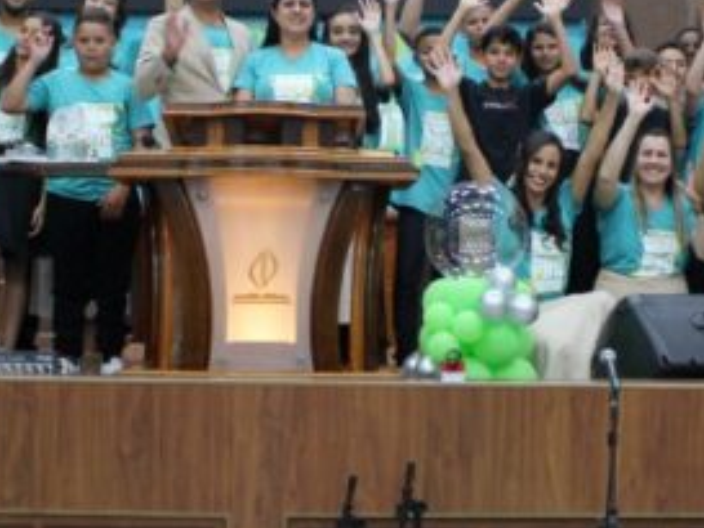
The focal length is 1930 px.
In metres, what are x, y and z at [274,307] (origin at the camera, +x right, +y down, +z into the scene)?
(-0.23, 0.13, 5.80)

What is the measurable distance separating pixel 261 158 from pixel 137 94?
3.53 feet

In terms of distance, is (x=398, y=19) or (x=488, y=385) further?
(x=398, y=19)

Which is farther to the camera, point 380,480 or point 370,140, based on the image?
point 370,140

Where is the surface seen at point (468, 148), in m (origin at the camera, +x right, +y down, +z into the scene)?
(0.41, -0.41, 6.82)

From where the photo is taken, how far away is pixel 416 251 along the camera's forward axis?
691 centimetres

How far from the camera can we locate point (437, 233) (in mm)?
5758

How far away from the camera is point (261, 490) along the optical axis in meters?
5.13

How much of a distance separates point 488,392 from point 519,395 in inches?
3.2

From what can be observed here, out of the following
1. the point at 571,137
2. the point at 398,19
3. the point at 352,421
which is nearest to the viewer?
the point at 352,421

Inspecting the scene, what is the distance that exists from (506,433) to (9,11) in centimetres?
310

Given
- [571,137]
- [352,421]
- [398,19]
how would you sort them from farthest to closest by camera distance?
[398,19] → [571,137] → [352,421]

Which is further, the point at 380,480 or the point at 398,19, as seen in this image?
the point at 398,19

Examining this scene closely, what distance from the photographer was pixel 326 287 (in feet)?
19.3

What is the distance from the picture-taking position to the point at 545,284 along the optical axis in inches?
250

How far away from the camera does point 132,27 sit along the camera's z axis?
9.50 metres

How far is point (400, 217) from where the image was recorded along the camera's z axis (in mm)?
7016

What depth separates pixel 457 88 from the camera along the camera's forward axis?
6.85 m

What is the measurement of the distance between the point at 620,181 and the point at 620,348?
101cm

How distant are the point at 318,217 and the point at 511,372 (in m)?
0.87

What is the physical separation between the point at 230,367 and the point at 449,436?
866 millimetres

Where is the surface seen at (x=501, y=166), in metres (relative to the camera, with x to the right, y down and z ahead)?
(0.55, -0.36, 7.03)

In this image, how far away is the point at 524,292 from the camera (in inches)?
212
